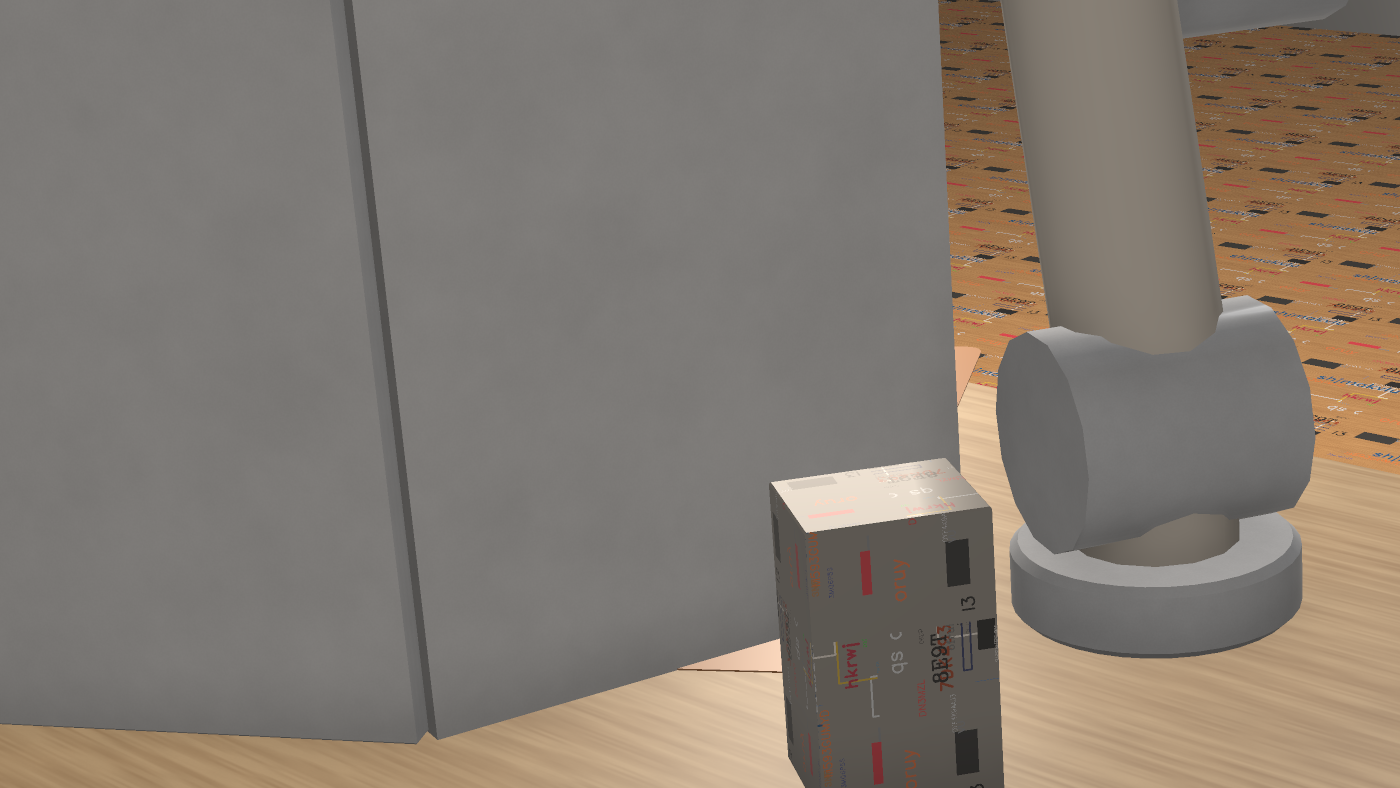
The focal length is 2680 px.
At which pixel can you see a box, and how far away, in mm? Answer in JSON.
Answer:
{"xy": [888, 628], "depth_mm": 1067}

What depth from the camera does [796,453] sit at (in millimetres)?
1247

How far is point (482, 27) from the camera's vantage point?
111.9 centimetres

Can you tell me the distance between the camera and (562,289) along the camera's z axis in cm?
116.7

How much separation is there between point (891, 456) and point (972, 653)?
210 millimetres

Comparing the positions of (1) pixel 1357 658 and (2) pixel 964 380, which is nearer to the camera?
(1) pixel 1357 658

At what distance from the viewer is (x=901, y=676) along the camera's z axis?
107.4 centimetres

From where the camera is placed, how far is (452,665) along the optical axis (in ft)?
3.89

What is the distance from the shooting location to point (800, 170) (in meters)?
1.21

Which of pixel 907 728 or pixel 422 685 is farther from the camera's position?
pixel 422 685

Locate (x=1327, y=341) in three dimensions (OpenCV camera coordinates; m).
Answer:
(0.964, -0.081, 4.115)

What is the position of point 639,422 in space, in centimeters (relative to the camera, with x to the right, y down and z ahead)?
(-2.7, 1.3, 120.2)

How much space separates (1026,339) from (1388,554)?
0.23 metres

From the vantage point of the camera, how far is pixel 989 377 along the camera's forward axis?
4072 mm

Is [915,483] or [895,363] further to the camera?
[895,363]

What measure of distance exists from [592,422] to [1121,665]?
26.3 cm

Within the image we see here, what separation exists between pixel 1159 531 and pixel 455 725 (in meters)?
0.33

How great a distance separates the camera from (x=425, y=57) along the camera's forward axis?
3.641 feet
